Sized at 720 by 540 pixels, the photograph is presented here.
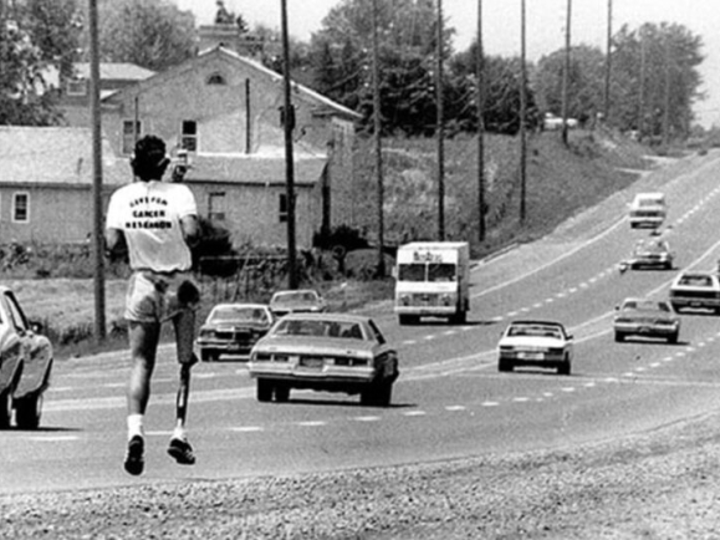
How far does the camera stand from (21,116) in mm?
79035

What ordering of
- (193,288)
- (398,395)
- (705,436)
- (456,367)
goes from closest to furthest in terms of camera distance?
1. (193,288)
2. (705,436)
3. (398,395)
4. (456,367)

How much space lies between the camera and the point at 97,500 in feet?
43.7

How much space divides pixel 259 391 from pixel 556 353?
1955 cm

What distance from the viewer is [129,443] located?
38.3ft

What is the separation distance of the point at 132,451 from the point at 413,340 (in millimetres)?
47010

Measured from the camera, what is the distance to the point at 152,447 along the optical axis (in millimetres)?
18010

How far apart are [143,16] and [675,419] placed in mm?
43903

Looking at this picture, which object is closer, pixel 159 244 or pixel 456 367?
pixel 159 244

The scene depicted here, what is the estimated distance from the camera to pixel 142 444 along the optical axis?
38.0 ft

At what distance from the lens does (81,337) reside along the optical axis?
134ft

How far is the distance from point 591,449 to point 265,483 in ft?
27.5

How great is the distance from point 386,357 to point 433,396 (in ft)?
19.1

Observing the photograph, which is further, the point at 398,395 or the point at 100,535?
the point at 398,395

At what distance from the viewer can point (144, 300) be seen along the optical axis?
11502 millimetres

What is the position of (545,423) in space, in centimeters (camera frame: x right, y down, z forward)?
(257, 213, 2921)

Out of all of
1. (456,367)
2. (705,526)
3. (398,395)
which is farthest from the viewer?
(456,367)

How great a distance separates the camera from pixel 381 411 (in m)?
28.9

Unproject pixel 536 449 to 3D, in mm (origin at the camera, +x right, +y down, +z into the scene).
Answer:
(1907, 1940, 22697)

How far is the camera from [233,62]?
3111 inches

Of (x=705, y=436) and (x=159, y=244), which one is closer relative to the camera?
(x=159, y=244)

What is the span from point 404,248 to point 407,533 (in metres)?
51.6

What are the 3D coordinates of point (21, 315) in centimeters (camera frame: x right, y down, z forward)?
(-294, 39, 1821)
